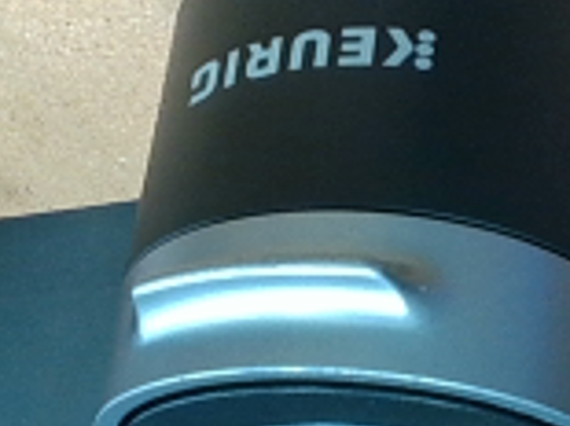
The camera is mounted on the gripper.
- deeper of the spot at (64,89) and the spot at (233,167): The spot at (64,89)
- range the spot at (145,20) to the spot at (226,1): 36.6 cm
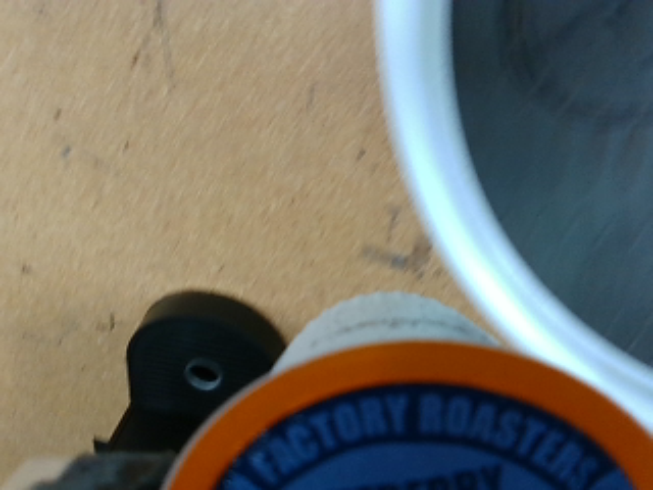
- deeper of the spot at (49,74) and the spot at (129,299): The spot at (129,299)
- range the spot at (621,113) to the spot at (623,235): 3.9 cm
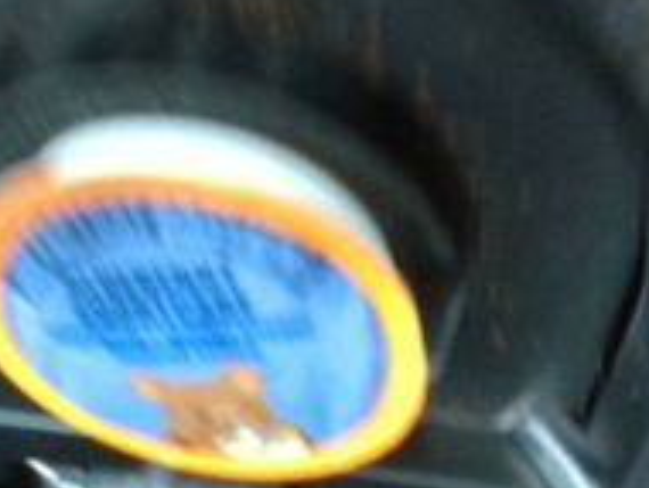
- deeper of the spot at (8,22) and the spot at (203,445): The spot at (203,445)
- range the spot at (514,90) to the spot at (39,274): 5.0 cm
